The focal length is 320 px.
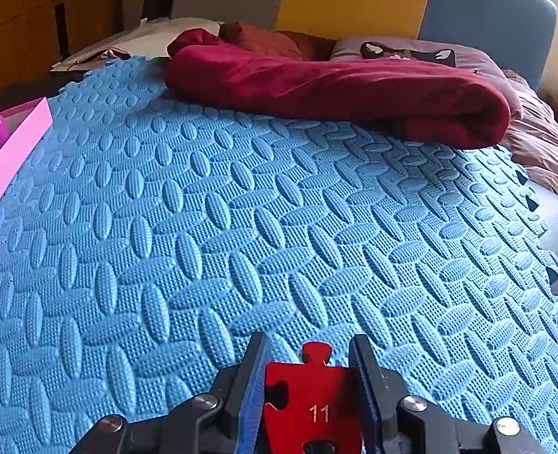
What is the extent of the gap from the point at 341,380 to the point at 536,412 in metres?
0.121

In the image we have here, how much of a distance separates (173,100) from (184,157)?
10.8cm

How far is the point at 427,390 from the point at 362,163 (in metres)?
0.164

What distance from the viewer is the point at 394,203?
20.1 centimetres

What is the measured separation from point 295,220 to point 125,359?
4.56 inches

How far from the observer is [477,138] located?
231 millimetres

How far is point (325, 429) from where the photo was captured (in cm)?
9.3

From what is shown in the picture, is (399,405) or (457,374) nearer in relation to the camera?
(399,405)

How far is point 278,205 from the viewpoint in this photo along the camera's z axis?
18.8 centimetres

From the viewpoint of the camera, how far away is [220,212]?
0.589ft

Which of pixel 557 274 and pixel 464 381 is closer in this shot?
pixel 464 381

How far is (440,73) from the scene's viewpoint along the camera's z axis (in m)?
0.232

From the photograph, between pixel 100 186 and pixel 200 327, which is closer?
pixel 200 327

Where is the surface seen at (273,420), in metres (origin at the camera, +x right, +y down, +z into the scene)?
(-0.003, 0.067, 0.096)

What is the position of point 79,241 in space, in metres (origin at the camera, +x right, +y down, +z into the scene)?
(-0.116, 0.006, 0.157)

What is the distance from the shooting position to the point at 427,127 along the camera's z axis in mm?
241

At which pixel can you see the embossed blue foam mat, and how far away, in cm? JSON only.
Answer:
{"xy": [233, 229], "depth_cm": 17.2}

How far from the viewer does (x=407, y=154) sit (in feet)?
0.816
